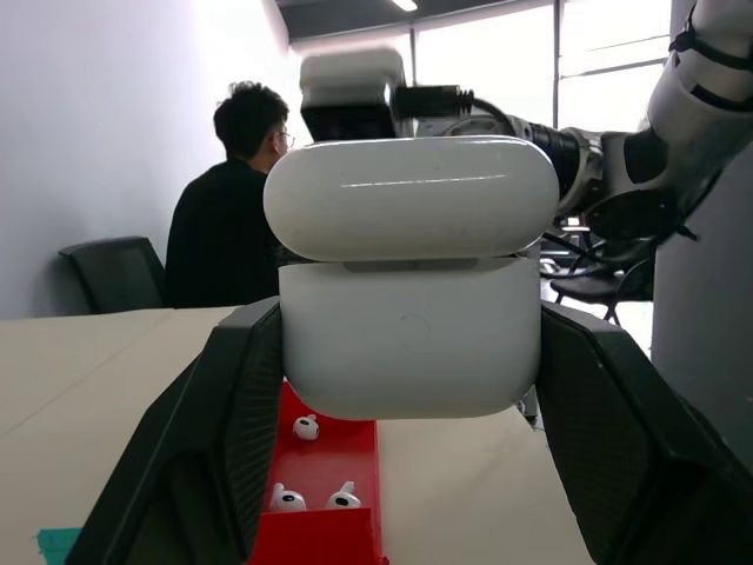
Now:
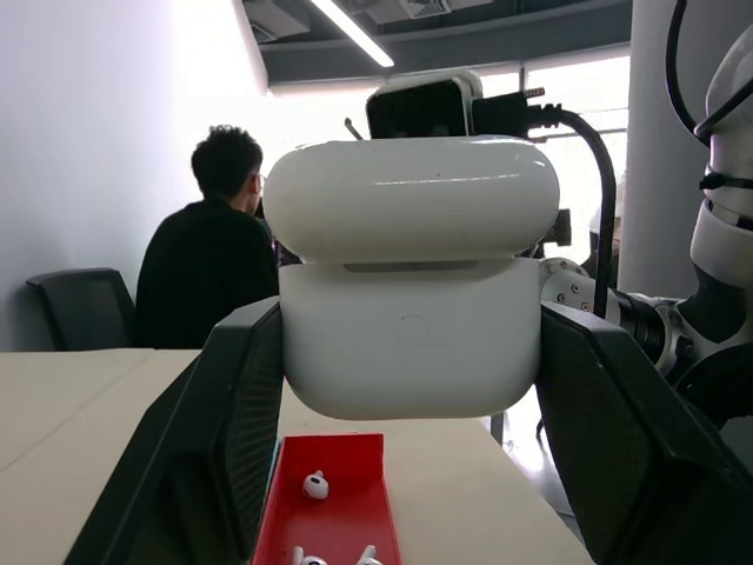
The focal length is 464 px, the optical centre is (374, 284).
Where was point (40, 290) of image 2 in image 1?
[72, 260]
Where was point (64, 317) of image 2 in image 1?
[97, 283]
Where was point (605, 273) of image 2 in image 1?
moved
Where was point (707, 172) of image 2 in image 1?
moved
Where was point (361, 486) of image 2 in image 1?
[352, 428]
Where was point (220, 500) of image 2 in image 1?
on the gripper
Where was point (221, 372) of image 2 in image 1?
on the gripper
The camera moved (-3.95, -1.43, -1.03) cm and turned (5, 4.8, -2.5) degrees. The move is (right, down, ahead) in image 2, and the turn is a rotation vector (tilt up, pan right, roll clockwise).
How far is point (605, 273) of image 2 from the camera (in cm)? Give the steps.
In image 1: it moved, so can't triangulate
Depth ≈ 22.4 cm
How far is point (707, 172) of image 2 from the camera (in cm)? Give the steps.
In image 1: it moved, so can't triangulate
Depth ≈ 28.0 cm
